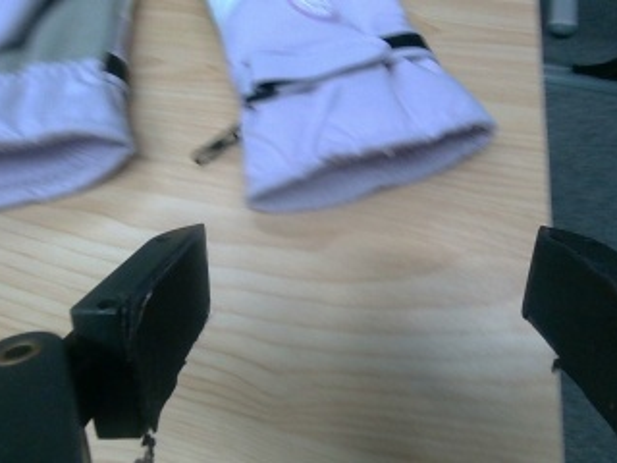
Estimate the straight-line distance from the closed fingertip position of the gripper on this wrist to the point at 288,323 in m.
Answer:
0.068

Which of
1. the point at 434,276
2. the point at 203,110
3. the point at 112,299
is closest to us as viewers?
the point at 112,299

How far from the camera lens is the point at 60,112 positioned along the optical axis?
0.197 meters

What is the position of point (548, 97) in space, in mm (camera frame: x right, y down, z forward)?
(633, -353, 1072)

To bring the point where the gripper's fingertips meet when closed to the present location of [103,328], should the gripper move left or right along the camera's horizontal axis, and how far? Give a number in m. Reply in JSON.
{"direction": "left", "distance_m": 0.045}

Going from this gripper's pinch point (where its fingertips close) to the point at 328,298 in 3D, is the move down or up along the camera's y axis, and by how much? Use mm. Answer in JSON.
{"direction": "down", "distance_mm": 21}

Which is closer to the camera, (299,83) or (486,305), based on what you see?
(486,305)

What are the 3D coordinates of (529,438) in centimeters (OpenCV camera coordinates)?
(7.7, 7.2, 14.1)

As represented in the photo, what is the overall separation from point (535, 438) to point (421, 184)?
0.114m

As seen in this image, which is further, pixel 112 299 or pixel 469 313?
pixel 469 313

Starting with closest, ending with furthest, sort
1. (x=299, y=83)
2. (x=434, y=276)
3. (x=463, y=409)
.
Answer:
(x=463, y=409), (x=434, y=276), (x=299, y=83)

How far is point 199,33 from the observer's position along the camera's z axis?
0.273 meters

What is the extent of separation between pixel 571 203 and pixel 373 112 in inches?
36.06

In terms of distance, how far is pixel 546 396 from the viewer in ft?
0.485

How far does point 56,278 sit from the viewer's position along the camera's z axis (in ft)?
0.611

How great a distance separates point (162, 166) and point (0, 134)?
68 mm

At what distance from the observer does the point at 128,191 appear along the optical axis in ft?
0.683

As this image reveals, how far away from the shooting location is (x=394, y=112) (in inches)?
7.05

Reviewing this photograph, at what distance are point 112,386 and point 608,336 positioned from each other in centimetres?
8.3

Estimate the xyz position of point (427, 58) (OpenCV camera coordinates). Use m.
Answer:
(0.058, -0.084, 0.201)

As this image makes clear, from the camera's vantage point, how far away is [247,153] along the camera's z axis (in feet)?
0.615

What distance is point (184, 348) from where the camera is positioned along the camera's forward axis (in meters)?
0.086

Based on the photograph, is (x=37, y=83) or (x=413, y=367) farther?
(x=37, y=83)

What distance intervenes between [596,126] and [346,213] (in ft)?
3.634

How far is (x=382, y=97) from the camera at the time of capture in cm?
18.5

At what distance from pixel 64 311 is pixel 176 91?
5.30 inches

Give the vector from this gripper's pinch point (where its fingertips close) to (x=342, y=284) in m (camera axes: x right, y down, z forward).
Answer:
(0.001, 0.016, 0.064)
